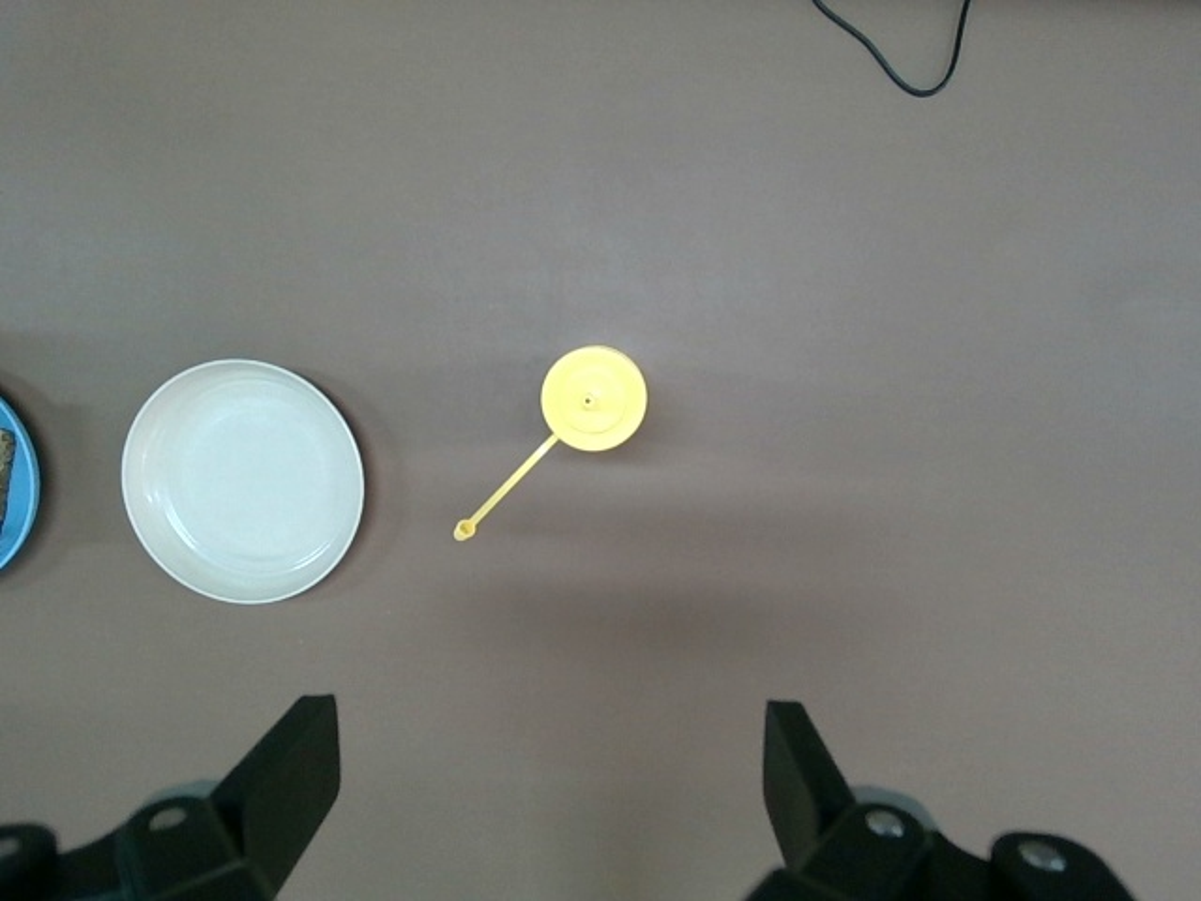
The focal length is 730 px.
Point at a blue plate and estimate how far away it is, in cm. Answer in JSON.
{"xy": [23, 477], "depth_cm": 59.9}
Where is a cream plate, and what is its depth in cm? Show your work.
Pixel: (239, 464)
Endpoints: (243, 361), (243, 603)
Apparent span = 603 - 361 = 242 px
Actual span ≈ 19.8 cm
Distance from the camera = focal length * actual span / apparent span = 730 * 19.8 / 242 = 59.7 cm
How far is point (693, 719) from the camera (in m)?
0.614
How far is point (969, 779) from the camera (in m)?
0.613
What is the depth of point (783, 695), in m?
0.610
